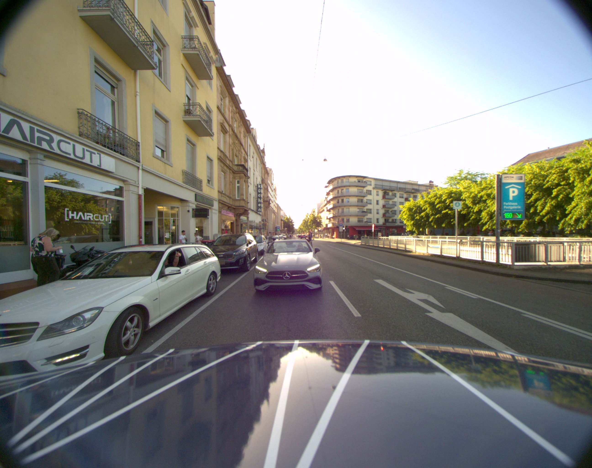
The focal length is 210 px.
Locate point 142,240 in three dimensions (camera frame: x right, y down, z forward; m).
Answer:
(-6.78, 0.18, 9.12)

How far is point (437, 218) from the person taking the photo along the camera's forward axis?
27.2 m

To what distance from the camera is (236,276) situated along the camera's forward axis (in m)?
8.66

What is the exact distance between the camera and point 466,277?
7927 millimetres

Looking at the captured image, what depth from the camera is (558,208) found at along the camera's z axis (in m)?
15.8

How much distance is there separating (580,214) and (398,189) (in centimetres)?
5646

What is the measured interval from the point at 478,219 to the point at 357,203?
120 ft

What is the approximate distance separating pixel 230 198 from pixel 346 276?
54.0 feet

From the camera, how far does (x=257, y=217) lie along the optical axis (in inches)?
1418

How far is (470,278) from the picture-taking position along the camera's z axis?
7852mm

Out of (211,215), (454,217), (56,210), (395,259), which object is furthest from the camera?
(56,210)

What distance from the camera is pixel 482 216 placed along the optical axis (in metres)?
20.7

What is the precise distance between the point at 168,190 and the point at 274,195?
5702 cm

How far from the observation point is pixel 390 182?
6569 cm

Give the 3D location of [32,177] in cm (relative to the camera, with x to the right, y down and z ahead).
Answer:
(-683, -152, 537)

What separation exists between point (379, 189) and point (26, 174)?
6813 centimetres

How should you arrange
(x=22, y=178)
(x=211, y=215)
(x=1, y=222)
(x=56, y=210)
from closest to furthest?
(x=22, y=178) < (x=1, y=222) < (x=211, y=215) < (x=56, y=210)

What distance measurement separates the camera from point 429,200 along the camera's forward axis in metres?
28.8

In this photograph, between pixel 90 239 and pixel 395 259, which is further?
pixel 395 259

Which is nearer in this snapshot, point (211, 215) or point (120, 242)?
point (120, 242)

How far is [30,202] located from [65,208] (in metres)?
6.14

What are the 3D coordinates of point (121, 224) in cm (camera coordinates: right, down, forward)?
(-704, -47, 832)

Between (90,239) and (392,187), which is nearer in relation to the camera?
(90,239)
